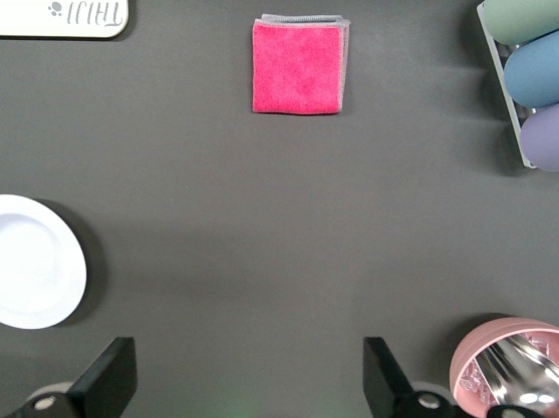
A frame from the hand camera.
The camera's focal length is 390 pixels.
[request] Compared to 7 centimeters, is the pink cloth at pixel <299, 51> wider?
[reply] Yes
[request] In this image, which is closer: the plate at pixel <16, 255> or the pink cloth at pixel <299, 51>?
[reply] The pink cloth
